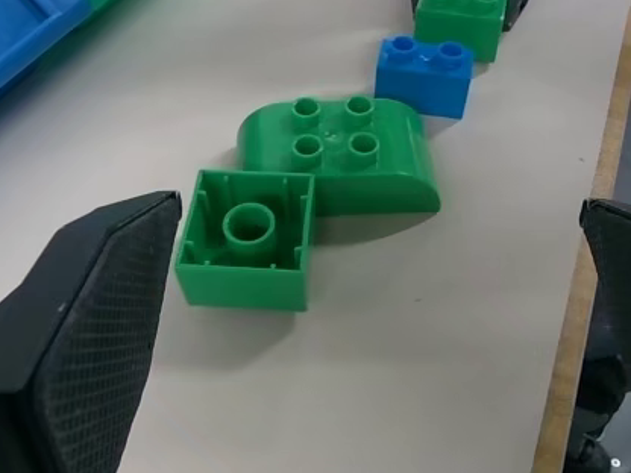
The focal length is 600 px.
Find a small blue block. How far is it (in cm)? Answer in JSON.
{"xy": [422, 76], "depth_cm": 20.1}
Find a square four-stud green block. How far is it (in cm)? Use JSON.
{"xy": [463, 2], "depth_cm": 22.3}
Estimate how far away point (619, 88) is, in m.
0.222
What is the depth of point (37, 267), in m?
0.070
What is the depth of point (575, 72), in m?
0.228
